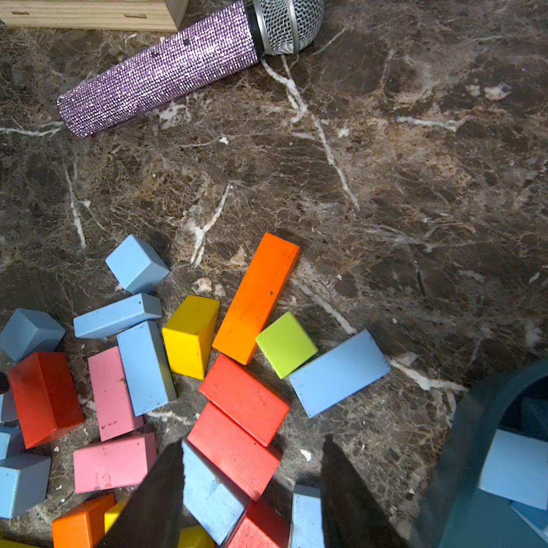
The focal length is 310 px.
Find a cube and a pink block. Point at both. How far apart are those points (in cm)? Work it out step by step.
Cube: pixel (135, 263), depth ~ 23.4 cm
Pink block: pixel (117, 421), depth ~ 22.7 cm
Gap across the image ~ 11.0 cm
Depth gap = 23.4 - 22.7 = 0.7 cm
Total distance = sqrt(gap across the image**2 + depth gap**2) = sqrt(11.0**2 + 0.7**2) = 11.0 cm
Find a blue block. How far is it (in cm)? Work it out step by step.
Pixel: (351, 366)
Edge pixels: (299, 397), (379, 349)
Size in the image = sqrt((379 - 299)**2 + (397 - 349)**2) = 93 px
Real size ~ 5.9 cm
Distance = focal length * real size / size in the image = 310 * 5.9 / 93 = 19.7 cm
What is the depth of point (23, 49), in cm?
35.8
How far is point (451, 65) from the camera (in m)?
0.238
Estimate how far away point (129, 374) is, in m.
0.233
